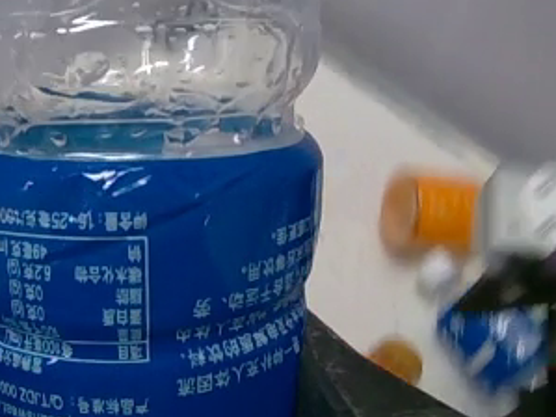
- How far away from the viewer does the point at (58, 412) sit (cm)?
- Estimated at 9.7 cm.
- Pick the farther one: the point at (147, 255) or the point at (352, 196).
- The more distant is the point at (352, 196).
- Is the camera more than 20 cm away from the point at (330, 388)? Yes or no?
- no
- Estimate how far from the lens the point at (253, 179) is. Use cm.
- Estimated at 10.1 cm.
